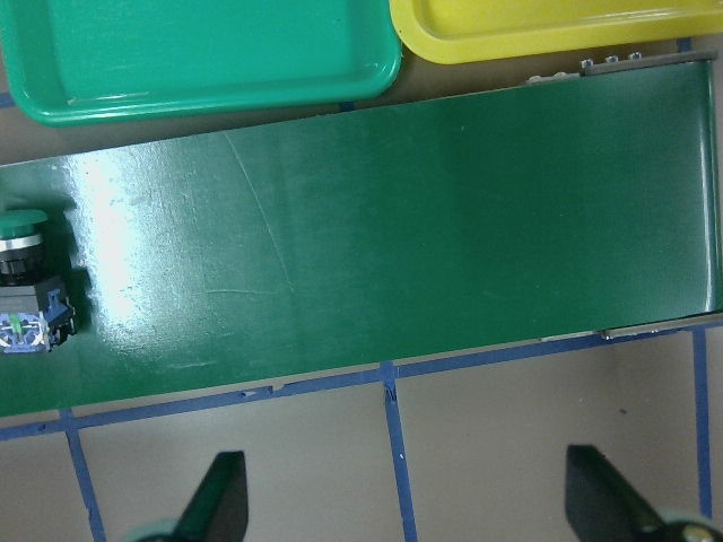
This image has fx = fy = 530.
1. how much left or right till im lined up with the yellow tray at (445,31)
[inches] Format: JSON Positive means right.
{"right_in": 1.7}
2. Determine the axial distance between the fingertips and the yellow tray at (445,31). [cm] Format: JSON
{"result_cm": 21.8}
